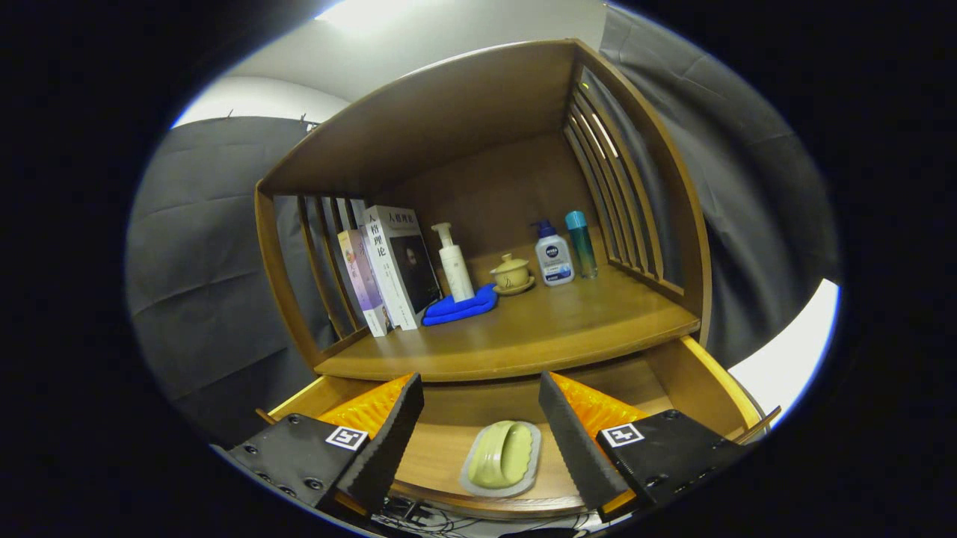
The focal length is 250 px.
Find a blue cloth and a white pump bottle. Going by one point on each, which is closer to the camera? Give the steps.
Blue cloth: at (460, 305), depth ≈ 42.3 cm
White pump bottle: at (454, 263), depth ≈ 47.0 cm
Compare the depths: 42.3 < 47.0
Answer: blue cloth
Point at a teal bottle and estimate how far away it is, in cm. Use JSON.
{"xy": [581, 243], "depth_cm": 41.6}
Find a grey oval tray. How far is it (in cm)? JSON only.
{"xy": [535, 450], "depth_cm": 18.2}
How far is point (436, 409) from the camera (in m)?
0.301
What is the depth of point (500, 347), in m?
0.268
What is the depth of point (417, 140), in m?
0.359
